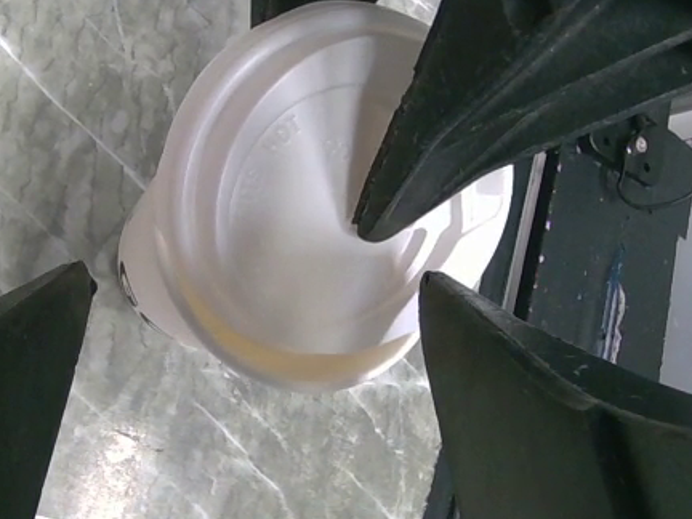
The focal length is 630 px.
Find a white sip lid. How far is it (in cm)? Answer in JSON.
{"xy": [273, 281], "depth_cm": 14.4}
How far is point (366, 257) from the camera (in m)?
0.149
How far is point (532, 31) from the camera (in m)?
0.082
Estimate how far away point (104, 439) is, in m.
0.243
